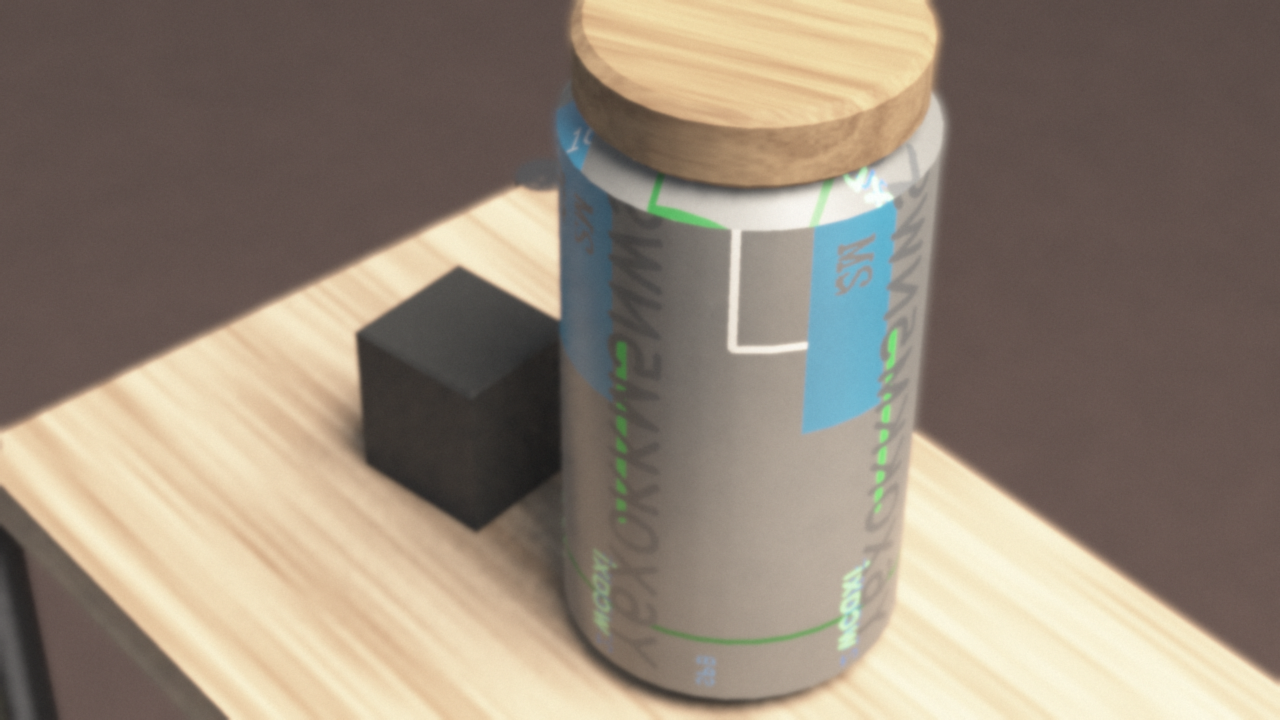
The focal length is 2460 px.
(1) Please tell me the depth of the block at [462, 396] as seen from the camera. Answer in mm.
Solution: about 485 mm
(2) Please tell me the depth of the jar at [742, 329] as seen from the camera. Answer in mm.
Solution: about 408 mm
(3) Please tell me the depth of the spot at [421, 188] as seen from the camera. Answer in mm.
Solution: about 2619 mm
(4) Please tell me the depth of the spot at [398, 319] as seen from the camera. Answer in mm.
Solution: about 502 mm
(5) Please tell me the depth of the spot at [943, 406] as seen from the camera. Answer in mm.
Solution: about 2344 mm
(6) Please tell me the depth of the spot at [869, 259] as seen from the camera. Answer in mm.
Solution: about 407 mm
(7) Checking: how far is the spot at [780, 35] from my camera right now in mm?
Solution: about 404 mm
